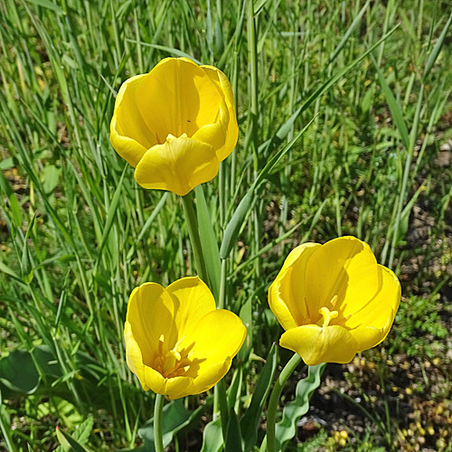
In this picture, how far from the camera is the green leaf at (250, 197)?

From the lens, the green leaf at (250, 197) is about 53.2 centimeters away.

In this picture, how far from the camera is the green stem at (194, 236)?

From the lens, the green stem at (194, 236) is about 48.8 centimeters away.

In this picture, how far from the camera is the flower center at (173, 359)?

From the lens, the flower center at (173, 359) is about 51.0 centimeters away.

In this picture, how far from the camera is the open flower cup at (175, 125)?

From the lens, the open flower cup at (175, 125) is about 52.7 centimeters away.

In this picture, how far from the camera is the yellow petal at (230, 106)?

From the lens, the yellow petal at (230, 106) is about 48.8 centimeters away.

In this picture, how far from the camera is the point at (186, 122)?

From the lens, the point at (186, 122) is about 52.5 centimeters away.

